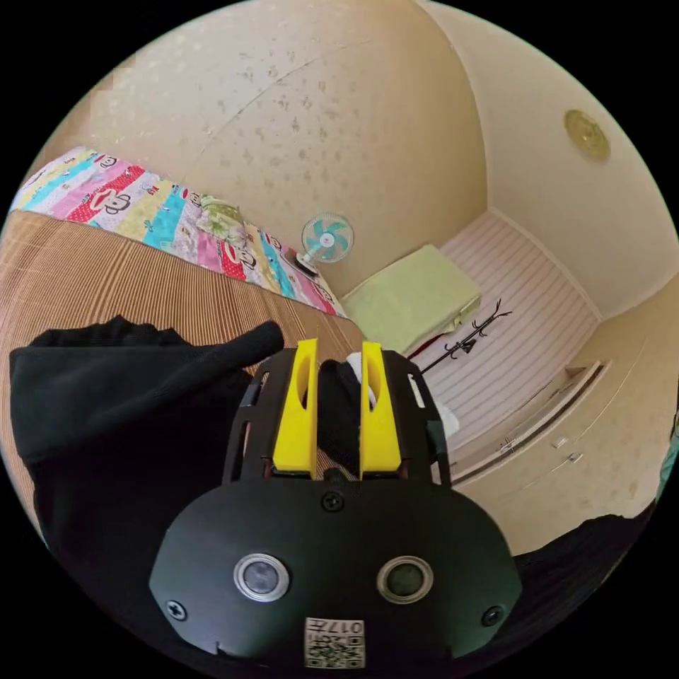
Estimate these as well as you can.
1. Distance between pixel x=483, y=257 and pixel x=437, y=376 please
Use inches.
67.8 inches
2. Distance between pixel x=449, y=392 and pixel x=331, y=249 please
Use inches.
83.2 inches
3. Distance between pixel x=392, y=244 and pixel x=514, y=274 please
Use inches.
66.0 inches
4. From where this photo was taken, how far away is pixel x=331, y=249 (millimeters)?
1449 millimeters
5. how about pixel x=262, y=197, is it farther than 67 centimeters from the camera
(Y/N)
Y
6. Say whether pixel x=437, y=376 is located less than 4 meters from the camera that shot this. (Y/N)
Y
